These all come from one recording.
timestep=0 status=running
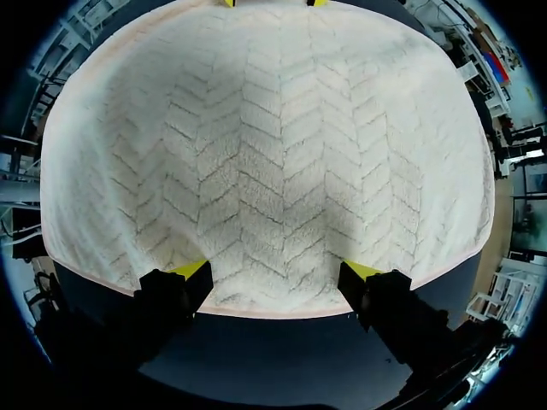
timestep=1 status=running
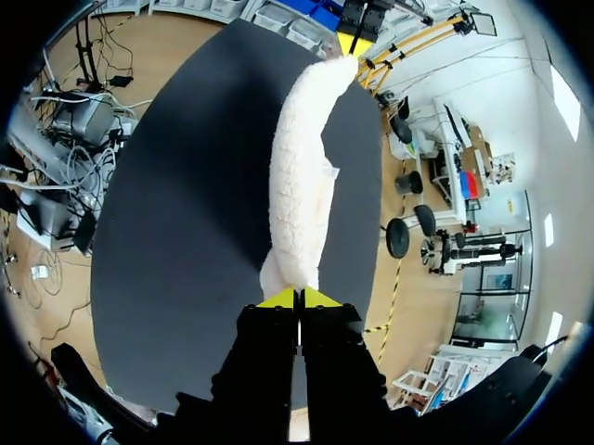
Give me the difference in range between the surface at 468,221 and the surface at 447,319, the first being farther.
52.8 centimetres
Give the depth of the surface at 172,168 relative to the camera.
29.9 centimetres
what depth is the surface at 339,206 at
49.1 centimetres
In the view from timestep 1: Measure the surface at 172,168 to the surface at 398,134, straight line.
160.0 centimetres
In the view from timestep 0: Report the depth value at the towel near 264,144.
10.1 centimetres
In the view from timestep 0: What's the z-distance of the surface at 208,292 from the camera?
9.1 centimetres
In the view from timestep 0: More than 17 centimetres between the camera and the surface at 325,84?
nope
